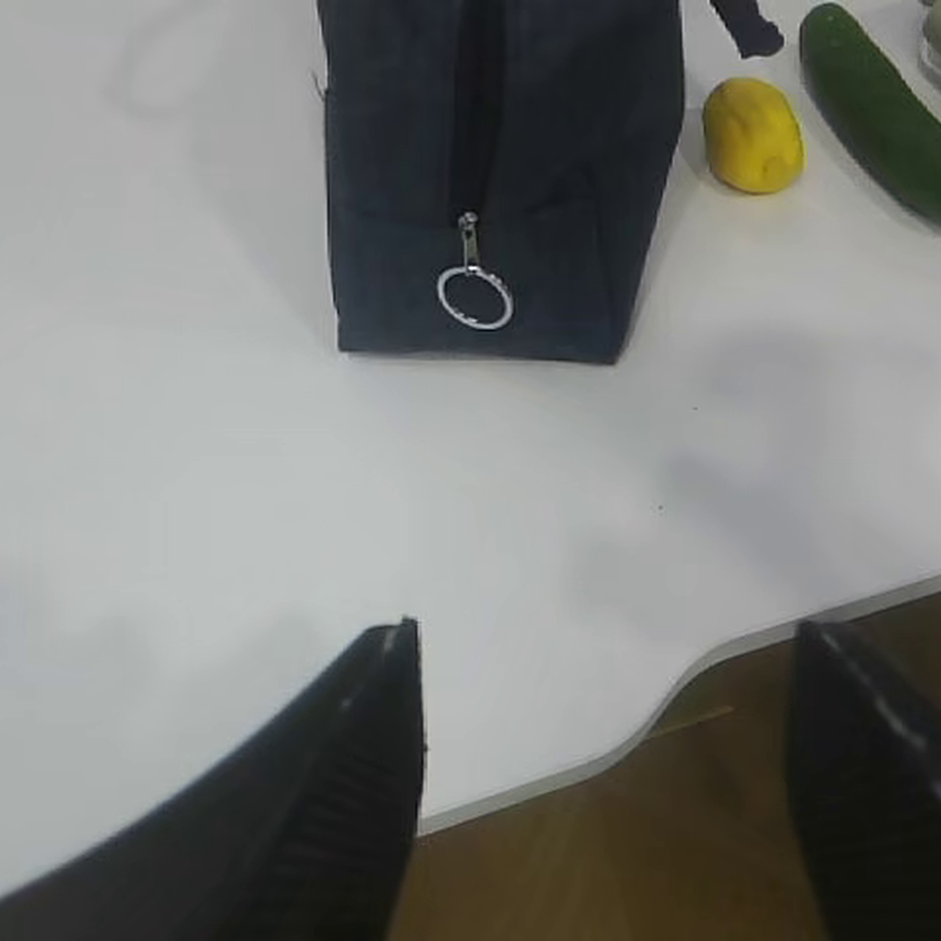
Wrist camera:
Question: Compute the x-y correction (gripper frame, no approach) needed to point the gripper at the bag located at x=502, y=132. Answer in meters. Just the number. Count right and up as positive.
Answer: -0.035, 0.050

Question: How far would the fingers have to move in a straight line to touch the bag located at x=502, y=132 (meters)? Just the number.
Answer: 0.275

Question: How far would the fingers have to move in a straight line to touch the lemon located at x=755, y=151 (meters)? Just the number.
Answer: 0.446

